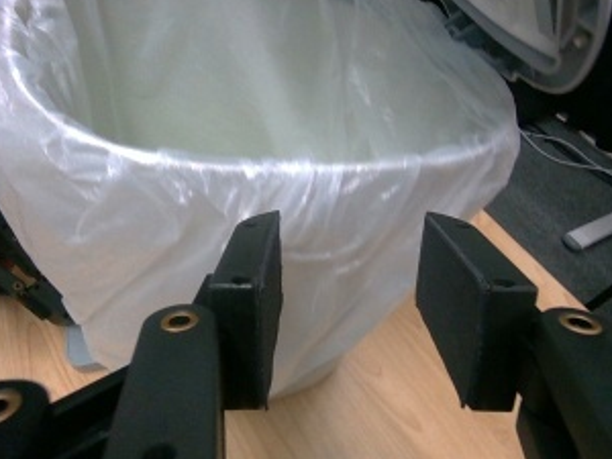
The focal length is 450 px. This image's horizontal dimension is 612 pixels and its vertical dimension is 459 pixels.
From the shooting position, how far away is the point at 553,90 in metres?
0.17

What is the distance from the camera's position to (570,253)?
1.42 m

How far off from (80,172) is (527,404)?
0.12m

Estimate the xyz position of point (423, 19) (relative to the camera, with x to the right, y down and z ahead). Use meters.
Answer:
(0.063, -0.113, 0.237)

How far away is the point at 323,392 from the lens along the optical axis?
0.34 metres

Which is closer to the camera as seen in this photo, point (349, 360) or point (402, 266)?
point (402, 266)

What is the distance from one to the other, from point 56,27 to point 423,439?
13.57 inches

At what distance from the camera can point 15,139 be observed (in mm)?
125

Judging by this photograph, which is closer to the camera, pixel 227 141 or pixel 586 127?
pixel 227 141

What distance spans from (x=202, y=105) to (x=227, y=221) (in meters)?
0.20

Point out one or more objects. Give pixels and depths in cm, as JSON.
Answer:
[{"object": "pale plastic bag", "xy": [233, 117], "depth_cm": 32.0}]

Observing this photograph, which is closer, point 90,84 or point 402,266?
point 402,266

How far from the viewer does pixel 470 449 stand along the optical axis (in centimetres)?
33.6

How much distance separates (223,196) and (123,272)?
0.05m

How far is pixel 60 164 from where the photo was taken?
12.3 cm

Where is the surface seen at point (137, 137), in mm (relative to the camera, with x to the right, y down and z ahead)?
(-114, -62, 300)

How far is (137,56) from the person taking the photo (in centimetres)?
26.8

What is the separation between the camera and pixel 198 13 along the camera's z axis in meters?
0.27
